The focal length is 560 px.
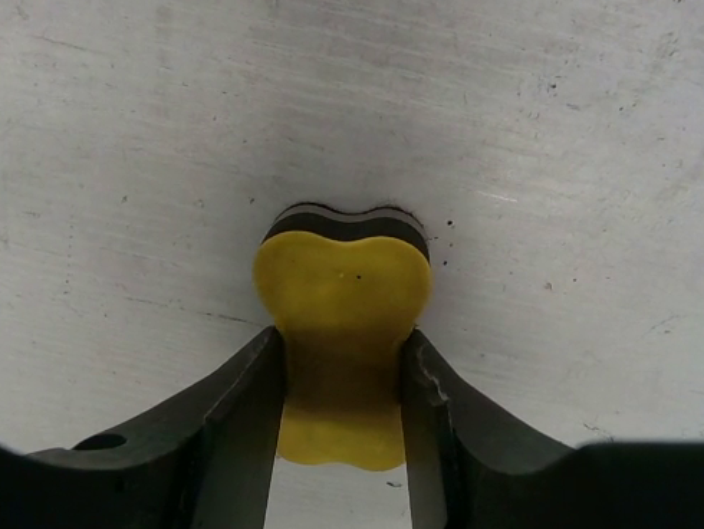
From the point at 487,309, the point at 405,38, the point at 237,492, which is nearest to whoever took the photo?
the point at 237,492

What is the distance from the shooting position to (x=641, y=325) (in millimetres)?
147

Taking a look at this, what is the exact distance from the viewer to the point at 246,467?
0.341 ft

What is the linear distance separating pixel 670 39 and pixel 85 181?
0.444 ft

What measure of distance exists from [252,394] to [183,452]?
3.6 cm

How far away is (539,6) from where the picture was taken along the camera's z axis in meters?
0.113

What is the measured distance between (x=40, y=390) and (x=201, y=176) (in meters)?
0.094

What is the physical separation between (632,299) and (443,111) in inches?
2.78

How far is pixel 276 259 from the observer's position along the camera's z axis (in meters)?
0.125

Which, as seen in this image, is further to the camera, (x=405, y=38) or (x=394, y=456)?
(x=394, y=456)

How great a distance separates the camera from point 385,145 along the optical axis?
0.129m

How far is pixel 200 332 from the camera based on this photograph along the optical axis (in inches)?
6.27

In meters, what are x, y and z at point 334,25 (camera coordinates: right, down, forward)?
(-0.004, -0.050, 0.118)

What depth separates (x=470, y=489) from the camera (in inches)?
2.05

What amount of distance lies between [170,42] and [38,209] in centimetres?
5.7

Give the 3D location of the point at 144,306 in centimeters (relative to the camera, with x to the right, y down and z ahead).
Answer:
(-5.7, 1.2, 15.6)

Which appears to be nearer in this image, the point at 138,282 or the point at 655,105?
the point at 655,105

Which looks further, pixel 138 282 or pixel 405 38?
pixel 138 282

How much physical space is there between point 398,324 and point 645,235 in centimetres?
6.4

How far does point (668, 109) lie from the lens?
0.395ft

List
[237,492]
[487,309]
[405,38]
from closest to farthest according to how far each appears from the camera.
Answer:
1. [237,492]
2. [405,38]
3. [487,309]

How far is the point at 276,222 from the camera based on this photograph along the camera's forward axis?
0.438 feet

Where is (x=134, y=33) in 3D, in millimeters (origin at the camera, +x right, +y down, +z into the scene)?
(-46, -49, 122)
